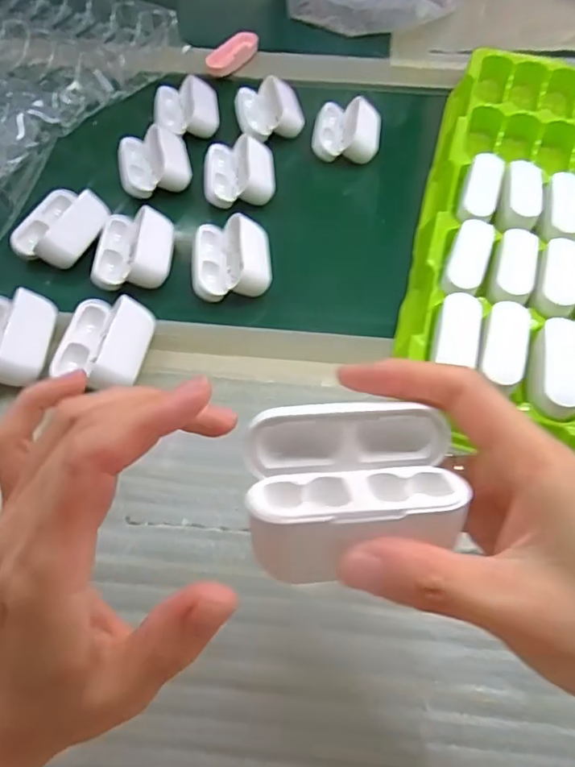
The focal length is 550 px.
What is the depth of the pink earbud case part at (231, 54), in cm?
53.4
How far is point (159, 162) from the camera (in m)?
0.434
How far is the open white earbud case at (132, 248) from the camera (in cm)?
39.7
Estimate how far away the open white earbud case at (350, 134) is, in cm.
46.9
